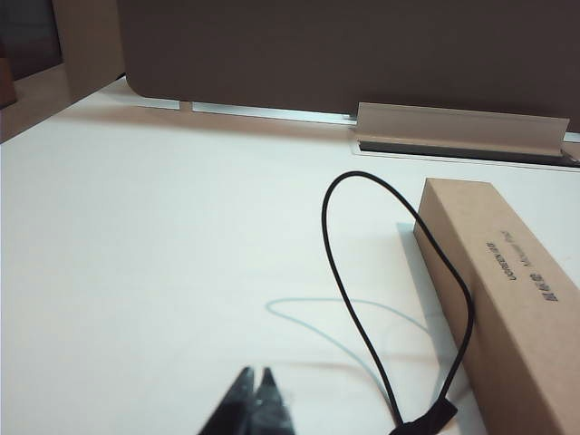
What's the distance to point (539, 56) from the camera position? Use mm. No need to be exact.
around 703mm

Say which is nearer to the lens: point (267, 262) or point (143, 372).
point (143, 372)

From the camera, how far is point (565, 258)? Use mm. No need to be exact.
around 439mm

Give me the range from the camera to point (149, 398). Use mm. No need to be exact.
around 260mm

